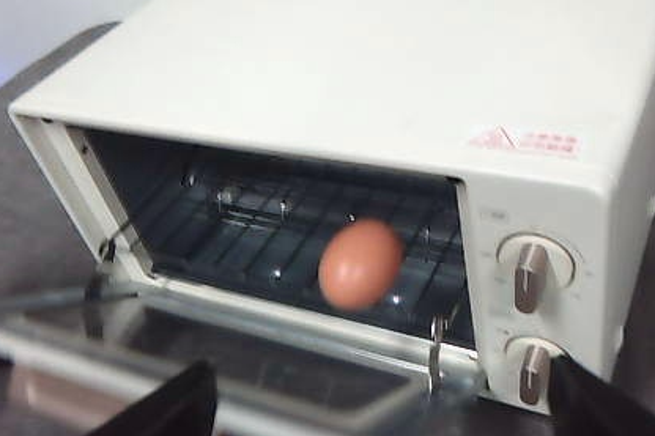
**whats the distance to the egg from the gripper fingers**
around 29.2 centimeters

